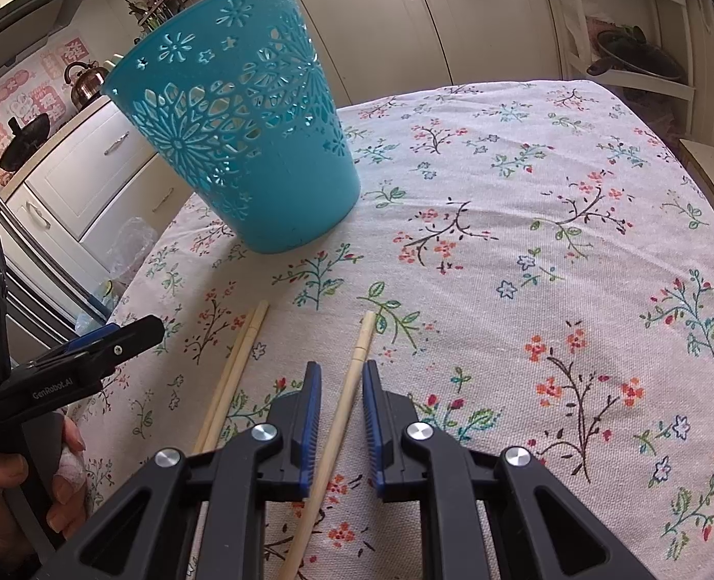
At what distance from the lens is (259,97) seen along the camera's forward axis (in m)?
0.128

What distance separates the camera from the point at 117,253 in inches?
30.38

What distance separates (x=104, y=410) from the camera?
0.173 meters

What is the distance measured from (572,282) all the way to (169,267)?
0.307 m

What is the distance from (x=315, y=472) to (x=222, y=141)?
6.24 inches

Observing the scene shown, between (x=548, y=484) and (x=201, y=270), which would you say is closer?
(x=548, y=484)

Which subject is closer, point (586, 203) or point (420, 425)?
point (420, 425)

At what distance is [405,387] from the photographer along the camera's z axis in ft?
0.400

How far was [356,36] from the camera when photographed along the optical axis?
76.9cm

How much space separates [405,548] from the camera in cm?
8.0

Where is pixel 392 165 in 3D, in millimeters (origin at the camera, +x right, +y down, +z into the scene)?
(27, -95, 227)

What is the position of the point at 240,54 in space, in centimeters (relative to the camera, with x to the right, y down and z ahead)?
(-5.2, -10.9, 10.8)

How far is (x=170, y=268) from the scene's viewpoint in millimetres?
258

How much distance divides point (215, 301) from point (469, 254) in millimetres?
164

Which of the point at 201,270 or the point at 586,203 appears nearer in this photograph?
the point at 586,203

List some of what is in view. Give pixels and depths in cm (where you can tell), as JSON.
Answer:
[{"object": "kettle", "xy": [85, 82]}, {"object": "single wooden chopstick", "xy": [352, 373], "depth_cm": 13.3}]

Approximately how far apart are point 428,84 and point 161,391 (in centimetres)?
107.1

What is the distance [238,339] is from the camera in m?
0.167
